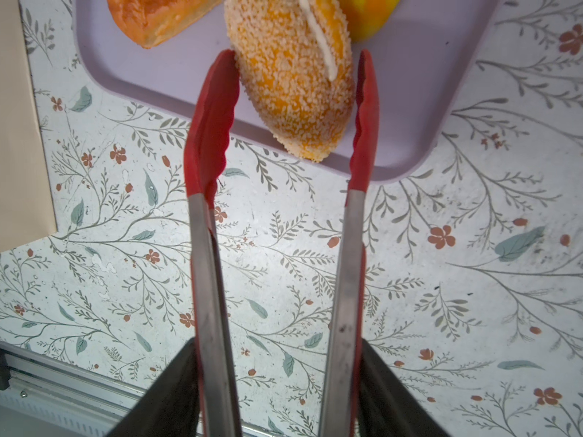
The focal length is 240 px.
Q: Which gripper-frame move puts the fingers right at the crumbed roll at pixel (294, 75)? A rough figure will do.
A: It needs 0 inches to the right, 4 inches up and 3 inches forward.
